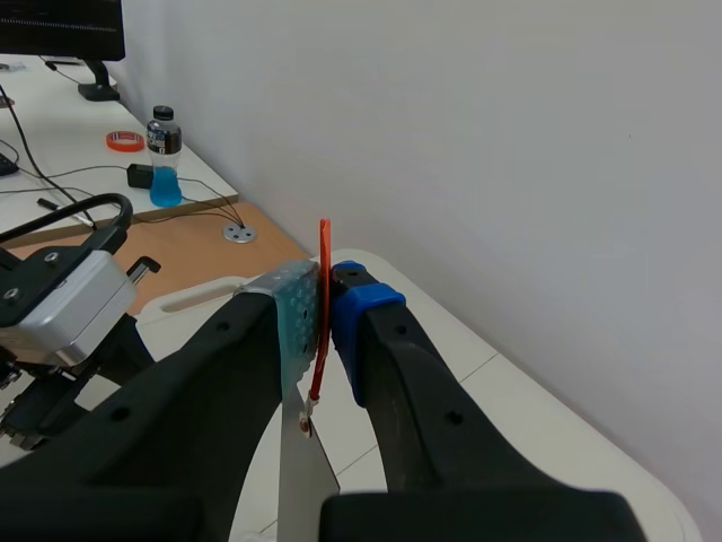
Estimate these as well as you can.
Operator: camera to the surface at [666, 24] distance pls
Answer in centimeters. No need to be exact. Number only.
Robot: 46
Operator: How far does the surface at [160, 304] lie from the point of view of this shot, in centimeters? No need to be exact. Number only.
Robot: 52
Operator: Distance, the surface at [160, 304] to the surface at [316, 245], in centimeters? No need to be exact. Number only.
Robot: 51
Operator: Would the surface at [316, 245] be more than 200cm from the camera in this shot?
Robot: nope
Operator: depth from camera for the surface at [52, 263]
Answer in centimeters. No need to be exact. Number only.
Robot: 19
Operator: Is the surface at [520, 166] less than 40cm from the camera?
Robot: nope
